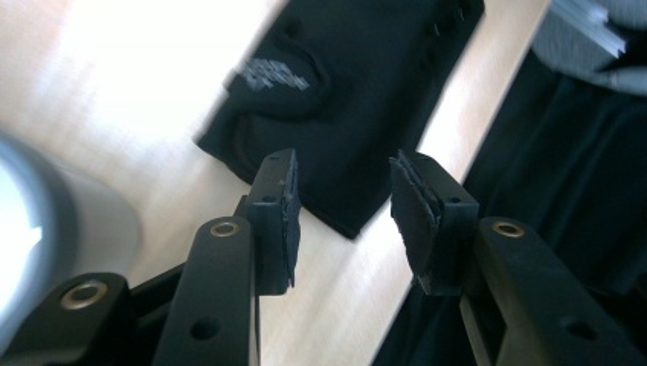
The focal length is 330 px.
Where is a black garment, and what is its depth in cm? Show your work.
Location: (336, 87)
Edge pixels: (265, 36), (425, 125)
Size in the image = √((425 - 265)² + (125 - 36)²) = 183 px
True size ≈ 10.9 cm
Distance from the camera = focal length · true size / size in the image = 330 · 10.9 / 183 = 19.7 cm
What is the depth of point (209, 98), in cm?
19.2
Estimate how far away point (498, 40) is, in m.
0.23
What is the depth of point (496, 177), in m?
0.24
